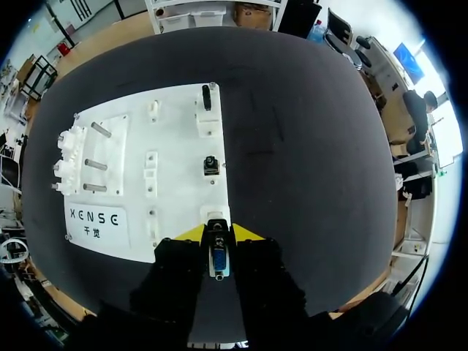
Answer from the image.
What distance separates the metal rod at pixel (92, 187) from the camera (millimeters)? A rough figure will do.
137 millimetres

